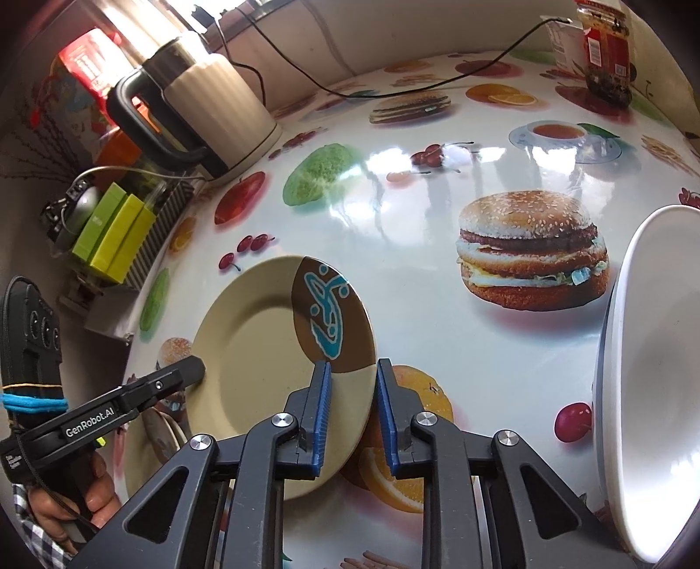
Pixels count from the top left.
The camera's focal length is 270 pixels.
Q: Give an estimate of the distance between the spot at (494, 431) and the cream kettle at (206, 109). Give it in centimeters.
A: I get 40.9 centimeters.
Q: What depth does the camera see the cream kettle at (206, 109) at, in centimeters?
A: Somewhere near 24.1 centimeters.
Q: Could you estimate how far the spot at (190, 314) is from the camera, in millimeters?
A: 232 millimeters, roughly.
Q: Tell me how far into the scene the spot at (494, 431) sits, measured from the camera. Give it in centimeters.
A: 9.5 centimeters from the camera.
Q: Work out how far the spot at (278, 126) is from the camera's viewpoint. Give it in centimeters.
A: That's 34.2 centimeters.
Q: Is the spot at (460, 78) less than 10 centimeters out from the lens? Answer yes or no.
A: No
